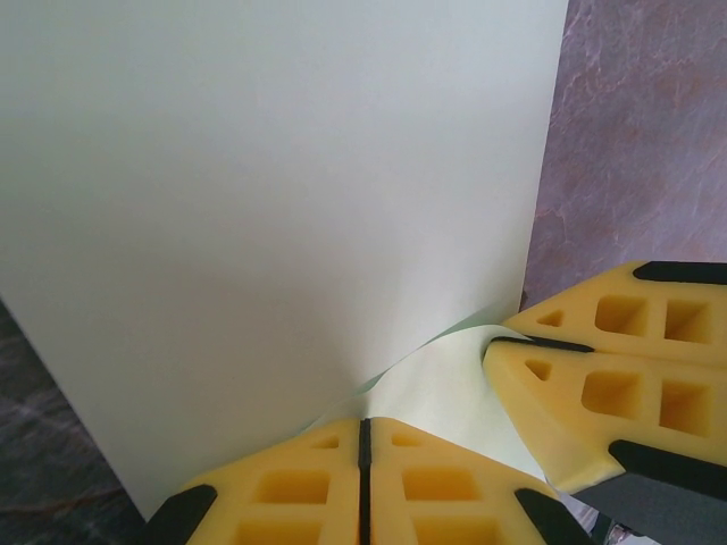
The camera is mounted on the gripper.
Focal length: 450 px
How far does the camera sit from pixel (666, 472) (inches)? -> 3.1
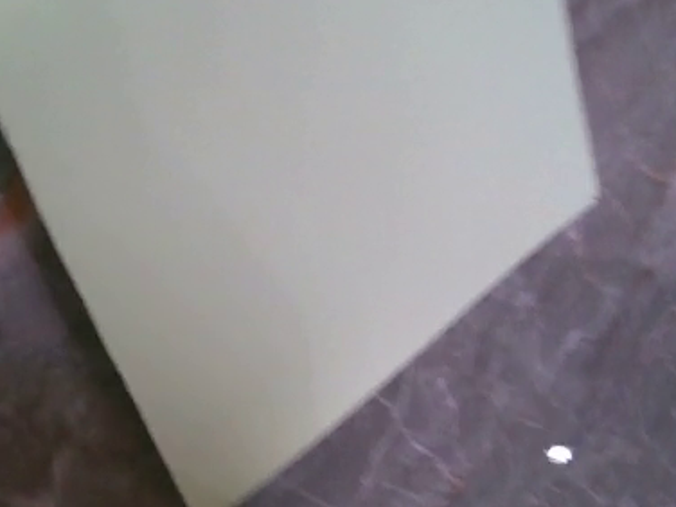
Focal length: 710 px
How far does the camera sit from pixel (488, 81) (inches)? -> 4.5
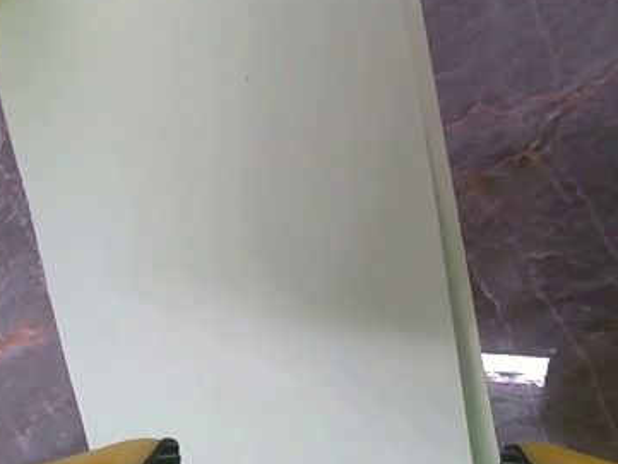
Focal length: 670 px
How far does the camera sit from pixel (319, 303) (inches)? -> 4.5
